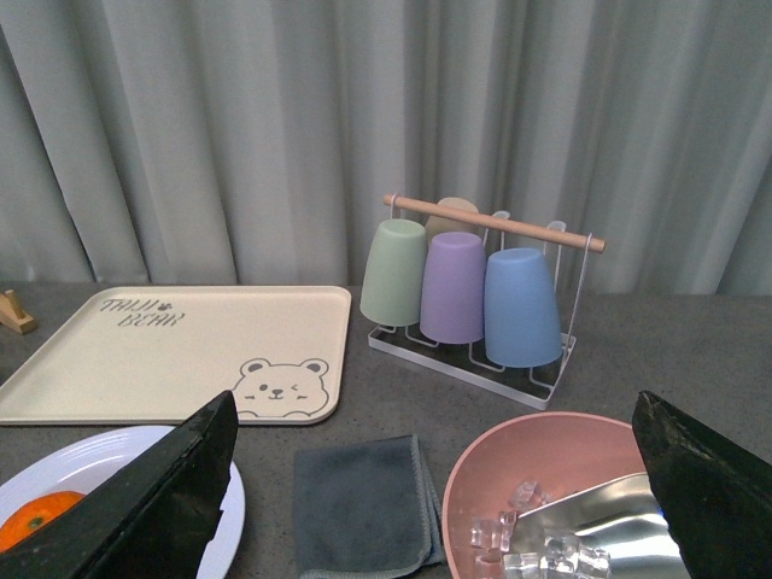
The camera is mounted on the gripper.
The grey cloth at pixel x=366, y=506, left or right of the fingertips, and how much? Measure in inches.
1.0 in left
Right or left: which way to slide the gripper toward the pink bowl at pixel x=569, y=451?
right
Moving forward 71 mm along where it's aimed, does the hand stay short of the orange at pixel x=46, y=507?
yep
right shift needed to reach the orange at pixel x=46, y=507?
nope
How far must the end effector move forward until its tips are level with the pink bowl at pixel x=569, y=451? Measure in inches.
7.4 in
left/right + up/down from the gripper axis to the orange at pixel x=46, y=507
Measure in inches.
10.2 in left; 9.4 in down
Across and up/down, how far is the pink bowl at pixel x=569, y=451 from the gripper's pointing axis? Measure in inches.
5.3 in right; 8.9 in down
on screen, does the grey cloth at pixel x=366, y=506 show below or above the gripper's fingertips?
below
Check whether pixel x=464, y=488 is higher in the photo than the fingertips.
nope
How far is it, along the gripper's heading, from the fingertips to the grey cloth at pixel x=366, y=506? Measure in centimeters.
18.5 cm
